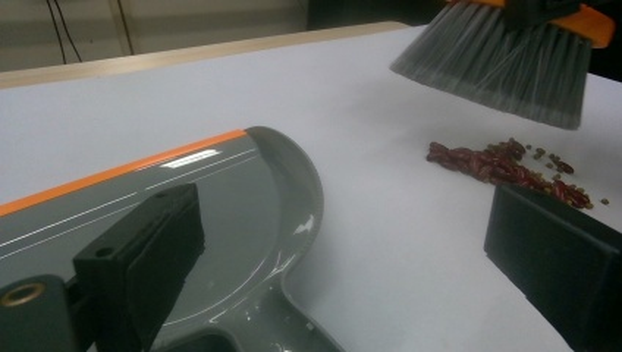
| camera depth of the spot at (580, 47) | 0.217 m |
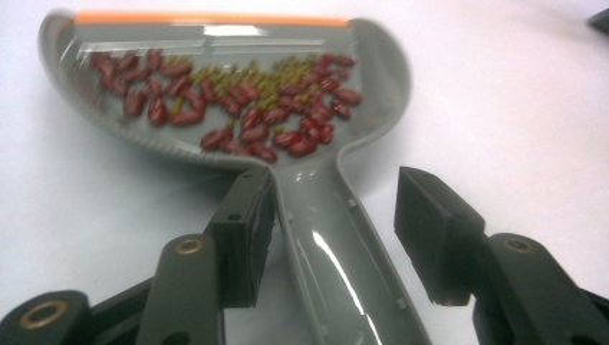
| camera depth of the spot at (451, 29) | 0.271 m |
